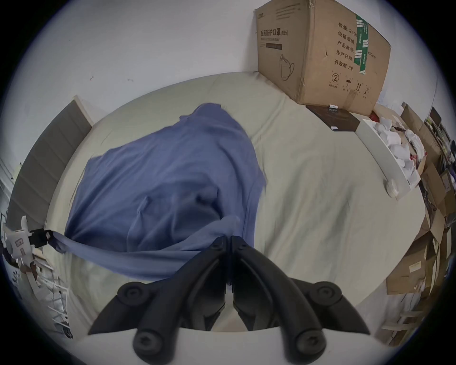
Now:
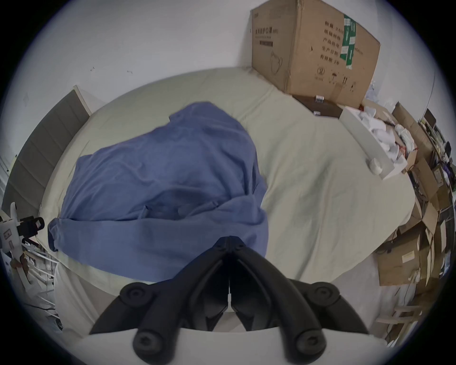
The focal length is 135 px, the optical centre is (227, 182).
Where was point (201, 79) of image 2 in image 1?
[206, 88]
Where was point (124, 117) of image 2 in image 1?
[126, 132]
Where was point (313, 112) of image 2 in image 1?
[330, 127]
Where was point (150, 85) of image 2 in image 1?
[152, 93]
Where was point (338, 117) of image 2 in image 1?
[354, 130]
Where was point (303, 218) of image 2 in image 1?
[324, 260]
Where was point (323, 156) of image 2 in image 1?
[344, 184]
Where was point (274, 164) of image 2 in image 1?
[296, 199]
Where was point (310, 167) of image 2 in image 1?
[332, 199]
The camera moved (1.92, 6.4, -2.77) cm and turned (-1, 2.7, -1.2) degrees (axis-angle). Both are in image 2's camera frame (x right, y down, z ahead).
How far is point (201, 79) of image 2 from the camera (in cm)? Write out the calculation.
Same point in image 1: (206, 88)
Lens distortion: too large to triangulate
Depth ≈ 57.2 cm
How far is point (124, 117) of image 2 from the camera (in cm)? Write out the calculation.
Same point in image 1: (126, 132)
Lens distortion: too large to triangulate
Depth ≈ 43.4 cm
